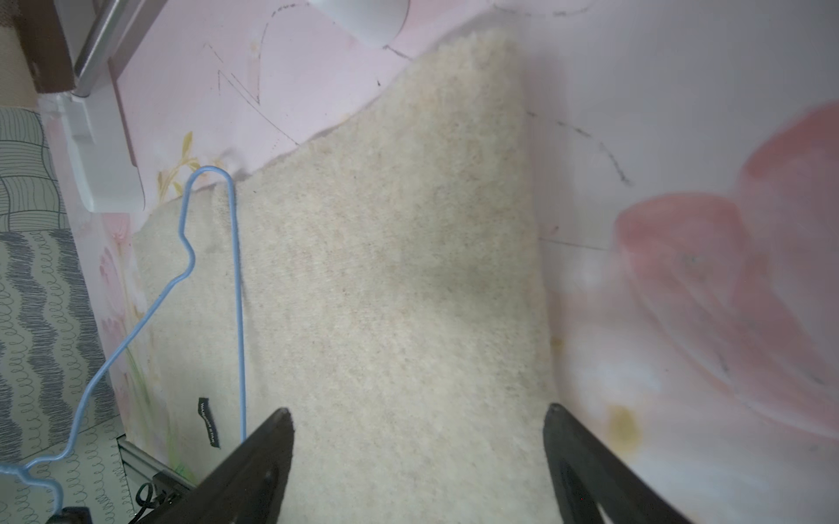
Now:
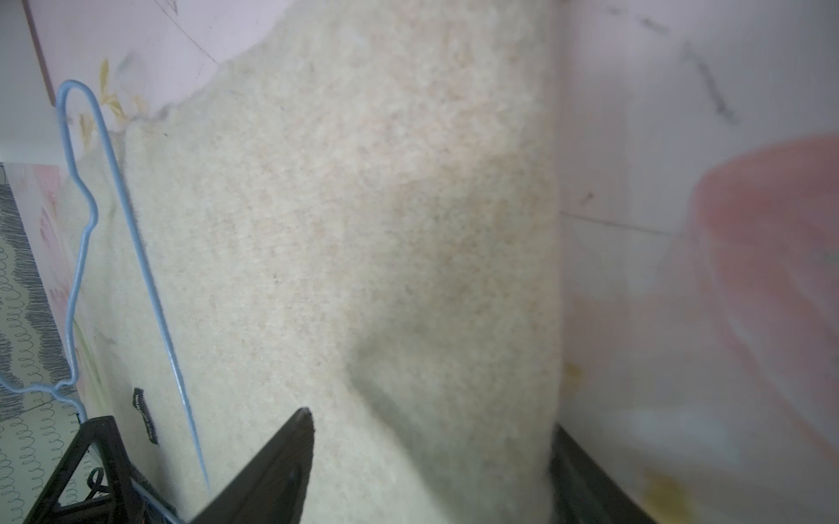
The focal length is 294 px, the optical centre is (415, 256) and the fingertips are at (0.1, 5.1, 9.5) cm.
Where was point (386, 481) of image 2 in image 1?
[433, 432]
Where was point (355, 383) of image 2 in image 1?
[408, 362]
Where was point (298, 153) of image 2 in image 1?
[366, 206]
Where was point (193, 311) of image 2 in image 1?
[268, 323]
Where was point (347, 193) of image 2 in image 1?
[403, 231]
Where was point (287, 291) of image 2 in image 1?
[354, 300]
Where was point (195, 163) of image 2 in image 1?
[280, 212]
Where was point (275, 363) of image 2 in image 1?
[341, 356]
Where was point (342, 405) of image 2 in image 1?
[397, 380]
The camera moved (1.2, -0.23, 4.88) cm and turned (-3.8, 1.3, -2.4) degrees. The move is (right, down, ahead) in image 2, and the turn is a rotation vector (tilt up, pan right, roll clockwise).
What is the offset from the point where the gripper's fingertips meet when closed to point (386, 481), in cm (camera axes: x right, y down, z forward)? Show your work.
Match in image 1: (433, 432)
Lens distortion: small
Corrected for the turn = (433, 432) rotated by (3.8, -1.3, 2.4) degrees = (419, 407)
Disparity in y = 407 − 481 = -74 px
Pixels from centre = 407 − 256 = 151 px
Depth = (focal length × move down − pixels from centre × move ahead) ÷ disparity = (294 × (-0.23) − 151 × 4.88) ÷ (-74) = (-67.62 − 736.88) ÷ (-74) = -804.5 ÷ (-74) = 10.9 cm
Right of the camera ≈ -1.1 cm
Down from the camera ≈ 7.8 cm
From the fingertips = (right, down, depth) − fingertips = (-1.1, 7.8, 10.9) − (0.1, 5.1, 9.5) = (-1.2, 2.7, 1.4) cm
Between the fingers? no
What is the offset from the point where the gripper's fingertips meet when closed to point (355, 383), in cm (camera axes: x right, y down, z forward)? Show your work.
Match in image 1: (408, 362)
Lens distortion: small
Corrected for the turn = (408, 362) rotated by (3.8, -1.3, 2.4) degrees = (398, 340)
Disparity in x = 398 − 355 = 43 px
Pixels from centre = 398 − 415 = -17 px
Depth = (focal length × move right − pixels from centre × move ahead) ÷ disparity = (294 × 1.2 − (-17) × 4.88) ÷ 43 = (352.8 − (-82.96)) ÷ 43 = 435.76 ÷ 43 = 10.1 cm
Right of the camera ≈ -2.1 cm
Down from the camera ≈ 4.1 cm
From the fingertips = (right, down, depth) − fingertips = (-2.1, 4.1, 10.1) − (0.1, 5.1, 9.5) = (-2.2, -1.0, 0.6) cm
Between the fingers? maybe
